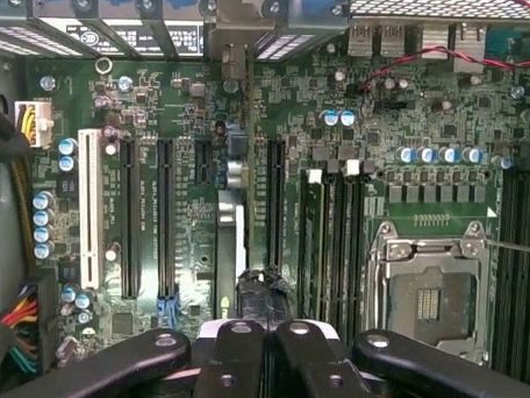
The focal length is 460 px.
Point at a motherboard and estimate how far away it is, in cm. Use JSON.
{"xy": [185, 176], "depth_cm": 25.9}
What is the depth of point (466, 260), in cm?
27.3
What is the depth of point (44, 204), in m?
0.246
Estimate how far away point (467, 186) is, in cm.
26.8
